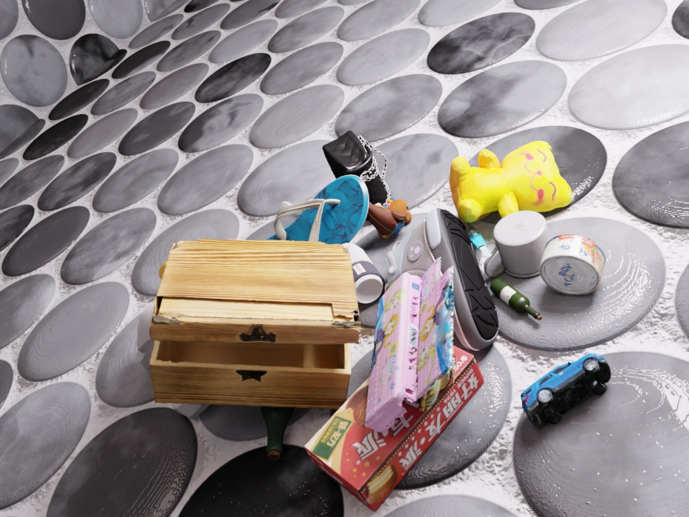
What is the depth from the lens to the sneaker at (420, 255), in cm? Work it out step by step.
Opposite edges: (394, 244), (493, 341)
Real size across the view ~ 21.4 cm
Apparent size = sqrt((493 - 394)**2 + (341 - 244)**2) = 139 px
Focal length ~ 680 px
Distance = focal length * real size / apparent size = 680 * 21.4 / 139 = 104.7 cm
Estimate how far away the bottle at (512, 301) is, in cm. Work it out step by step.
Opposite edges: (491, 281), (541, 318)
Real size across the view ~ 9.2 cm
Apparent size = sqrt((541 - 491)**2 + (318 - 281)**2) = 62 px
Distance = focal length * real size / apparent size = 680 * 9.2 / 62 = 100.9 cm
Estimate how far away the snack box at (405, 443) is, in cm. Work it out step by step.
Opposite edges: (459, 347), (341, 485)
Real size across the view ~ 24.5 cm
Apparent size = sqrt((459 - 341)**2 + (485 - 347)**2) = 182 px
Distance = focal length * real size / apparent size = 680 * 24.5 / 182 = 91.5 cm
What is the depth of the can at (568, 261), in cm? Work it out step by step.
Opposite edges: (539, 265), (604, 265)
Real size across the view ~ 9.2 cm
Apparent size = 604 - 539 = 65 px
Distance = focal length * real size / apparent size = 680 * 9.2 / 65 = 96.2 cm
